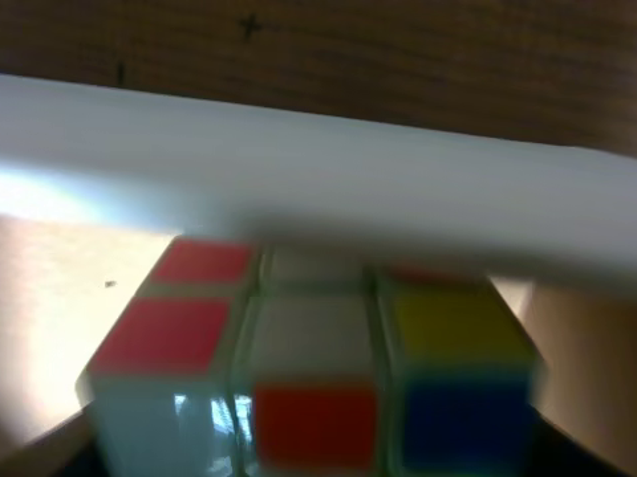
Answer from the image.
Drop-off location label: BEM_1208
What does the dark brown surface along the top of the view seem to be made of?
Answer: It seems to be made of wood.
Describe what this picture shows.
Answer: A blurry close-up shows a puzzle cube with red, white, yellow and blue squares below a white band, with a dark brown surface at the top.
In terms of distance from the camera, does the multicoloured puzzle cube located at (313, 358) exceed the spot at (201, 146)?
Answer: no
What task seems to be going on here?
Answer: Handling a puzzle cube
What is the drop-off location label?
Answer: The drop-off location label is BEM_1208.
